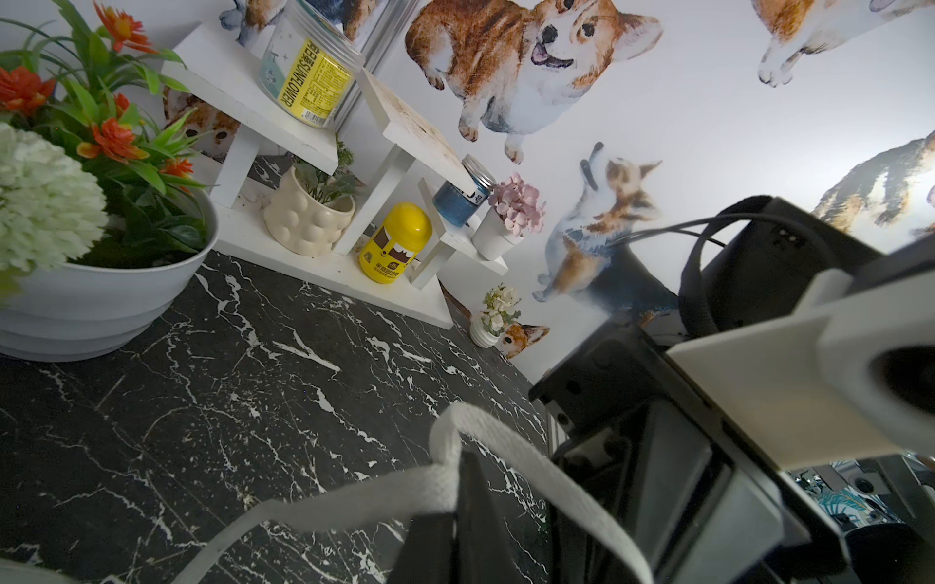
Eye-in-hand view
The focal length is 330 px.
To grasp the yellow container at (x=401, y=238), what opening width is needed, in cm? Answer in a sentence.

A grasp on the yellow container at (x=401, y=238) requires a jaw opening of about 6.8 centimetres.

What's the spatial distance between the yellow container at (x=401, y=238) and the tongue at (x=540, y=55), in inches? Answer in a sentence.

Measured in 3D, the distance from the yellow container at (x=401, y=238) to the tongue at (x=540, y=55) is 16.3 inches.

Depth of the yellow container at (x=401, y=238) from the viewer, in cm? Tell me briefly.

The depth of the yellow container at (x=401, y=238) is 49.0 centimetres.

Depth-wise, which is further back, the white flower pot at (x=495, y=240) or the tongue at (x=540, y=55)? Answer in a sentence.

Looking at the white flower pot at (x=495, y=240) and the tongue at (x=540, y=55), the one further back is the tongue.

